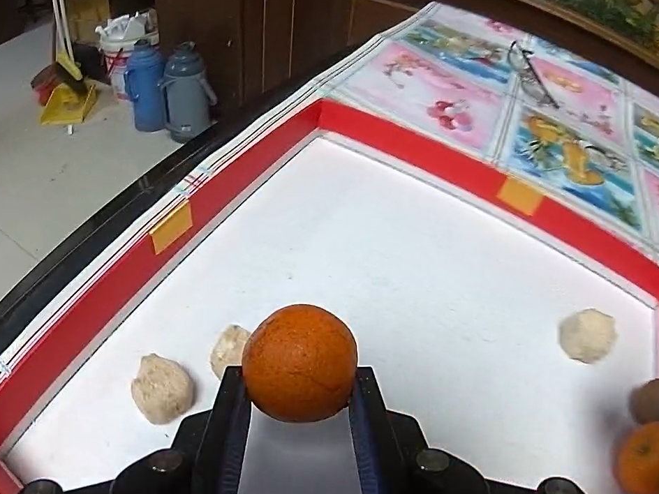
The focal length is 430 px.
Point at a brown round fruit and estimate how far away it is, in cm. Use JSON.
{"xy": [301, 354], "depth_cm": 10.1}
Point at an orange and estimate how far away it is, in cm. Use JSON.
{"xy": [646, 455], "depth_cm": 11.5}
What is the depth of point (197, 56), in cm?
126.2
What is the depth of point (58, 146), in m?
1.437
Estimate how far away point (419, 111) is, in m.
0.302
